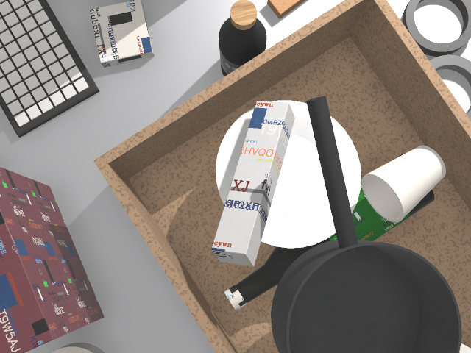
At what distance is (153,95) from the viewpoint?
41.62 inches

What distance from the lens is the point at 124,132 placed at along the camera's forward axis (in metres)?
1.05

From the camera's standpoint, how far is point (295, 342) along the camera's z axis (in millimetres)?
920

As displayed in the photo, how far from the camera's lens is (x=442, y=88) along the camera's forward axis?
0.89 meters

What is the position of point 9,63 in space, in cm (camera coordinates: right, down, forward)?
(-31.8, -15.9, 104.5)

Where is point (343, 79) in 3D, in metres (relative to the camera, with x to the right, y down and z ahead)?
(0.153, -0.139, 1.057)

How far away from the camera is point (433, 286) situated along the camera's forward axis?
0.87 metres

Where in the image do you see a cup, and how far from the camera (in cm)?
(404, 182), 89.0 cm

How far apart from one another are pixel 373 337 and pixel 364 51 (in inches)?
15.50

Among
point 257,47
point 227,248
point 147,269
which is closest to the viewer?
point 227,248

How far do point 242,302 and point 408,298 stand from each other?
0.21 meters

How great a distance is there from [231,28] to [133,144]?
0.586 ft

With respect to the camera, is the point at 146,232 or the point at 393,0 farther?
the point at 393,0

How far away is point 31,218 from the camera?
85.8 cm

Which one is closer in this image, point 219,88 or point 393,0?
point 219,88

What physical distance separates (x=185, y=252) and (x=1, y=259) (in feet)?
1.08

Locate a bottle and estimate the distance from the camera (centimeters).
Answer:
(241, 37), 87.3 centimeters

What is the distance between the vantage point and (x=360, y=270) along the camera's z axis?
36.71 inches

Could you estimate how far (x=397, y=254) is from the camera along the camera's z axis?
0.90 meters
